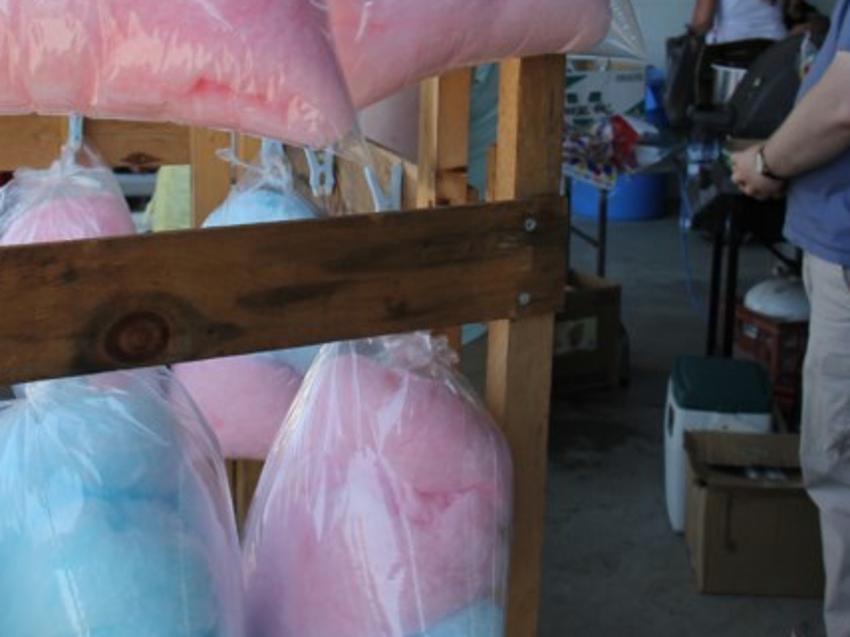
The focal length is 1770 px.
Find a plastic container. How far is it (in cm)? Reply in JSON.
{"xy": [708, 409], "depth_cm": 352.8}
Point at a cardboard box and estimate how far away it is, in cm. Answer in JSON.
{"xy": [751, 516], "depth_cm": 325.0}
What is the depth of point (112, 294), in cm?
145.4
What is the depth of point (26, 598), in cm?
145.3
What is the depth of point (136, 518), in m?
1.481
